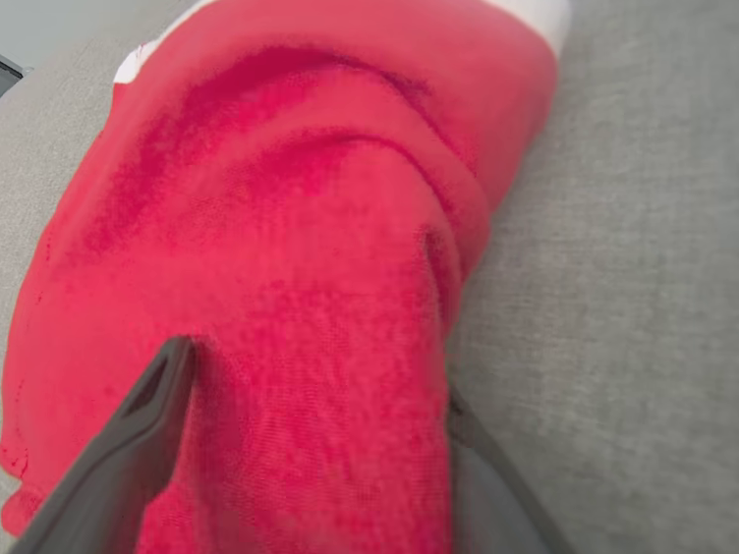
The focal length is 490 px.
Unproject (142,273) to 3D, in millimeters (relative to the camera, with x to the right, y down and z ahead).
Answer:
(-55, -1, 110)

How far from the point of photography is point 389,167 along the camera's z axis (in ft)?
0.266

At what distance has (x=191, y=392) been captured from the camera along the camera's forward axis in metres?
0.092

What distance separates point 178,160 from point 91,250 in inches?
1.53

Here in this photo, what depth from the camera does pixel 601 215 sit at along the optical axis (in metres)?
0.095

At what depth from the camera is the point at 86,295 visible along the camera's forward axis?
0.119m

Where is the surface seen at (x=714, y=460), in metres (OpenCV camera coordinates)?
(0.048, 0.026, 0.074)

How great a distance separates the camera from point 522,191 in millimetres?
105

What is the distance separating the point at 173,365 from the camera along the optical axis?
89 mm

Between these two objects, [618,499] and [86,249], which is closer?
[618,499]

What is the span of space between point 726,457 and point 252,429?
74mm

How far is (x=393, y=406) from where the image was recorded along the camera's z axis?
7.7 cm

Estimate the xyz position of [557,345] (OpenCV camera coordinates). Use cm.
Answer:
(3.2, 1.2, 9.0)

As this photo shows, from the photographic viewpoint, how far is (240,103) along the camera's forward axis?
9.5cm

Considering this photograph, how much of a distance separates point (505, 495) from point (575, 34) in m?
0.095

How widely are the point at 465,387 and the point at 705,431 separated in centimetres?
3.6

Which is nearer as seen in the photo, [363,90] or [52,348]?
[363,90]

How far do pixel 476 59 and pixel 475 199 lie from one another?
0.022m

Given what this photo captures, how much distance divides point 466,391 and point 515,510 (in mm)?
29

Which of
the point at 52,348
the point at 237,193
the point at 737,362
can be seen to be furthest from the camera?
the point at 52,348

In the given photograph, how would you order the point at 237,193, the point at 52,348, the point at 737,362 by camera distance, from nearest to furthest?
the point at 737,362
the point at 237,193
the point at 52,348

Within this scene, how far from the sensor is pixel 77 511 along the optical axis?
0.195 ft
